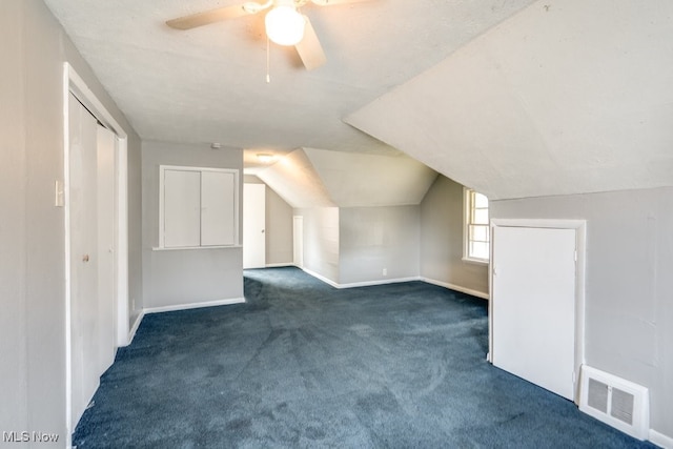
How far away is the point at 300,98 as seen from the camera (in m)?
2.78

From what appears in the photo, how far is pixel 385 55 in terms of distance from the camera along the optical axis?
204 cm

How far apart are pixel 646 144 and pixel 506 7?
1.05 meters

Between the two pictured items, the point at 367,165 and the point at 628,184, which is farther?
the point at 367,165

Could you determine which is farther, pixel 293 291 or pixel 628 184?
pixel 293 291

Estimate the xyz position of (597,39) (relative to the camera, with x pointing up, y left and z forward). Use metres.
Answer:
(0.85, -1.19, 1.48)

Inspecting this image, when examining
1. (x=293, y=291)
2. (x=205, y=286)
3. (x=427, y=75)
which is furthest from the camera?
(x=293, y=291)

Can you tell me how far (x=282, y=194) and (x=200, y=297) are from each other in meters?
3.76

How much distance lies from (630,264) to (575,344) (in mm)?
674

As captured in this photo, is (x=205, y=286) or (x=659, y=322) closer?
(x=659, y=322)

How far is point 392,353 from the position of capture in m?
3.11

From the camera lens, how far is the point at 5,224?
3.76 ft

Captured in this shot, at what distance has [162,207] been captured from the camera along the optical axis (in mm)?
4402

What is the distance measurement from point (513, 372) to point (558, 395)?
1.18ft

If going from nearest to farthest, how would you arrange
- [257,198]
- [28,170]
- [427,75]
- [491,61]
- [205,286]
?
1. [28,170]
2. [491,61]
3. [427,75]
4. [205,286]
5. [257,198]

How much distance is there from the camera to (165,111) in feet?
10.3

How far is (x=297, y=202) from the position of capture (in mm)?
7578

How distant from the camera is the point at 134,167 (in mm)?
3736

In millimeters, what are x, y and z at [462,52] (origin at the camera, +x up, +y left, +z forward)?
(1034, -753, 1941)

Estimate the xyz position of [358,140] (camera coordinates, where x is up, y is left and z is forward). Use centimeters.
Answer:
(108, -28, 416)

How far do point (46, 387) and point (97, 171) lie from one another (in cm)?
169

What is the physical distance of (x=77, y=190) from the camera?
2.09 metres

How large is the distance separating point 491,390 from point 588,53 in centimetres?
227
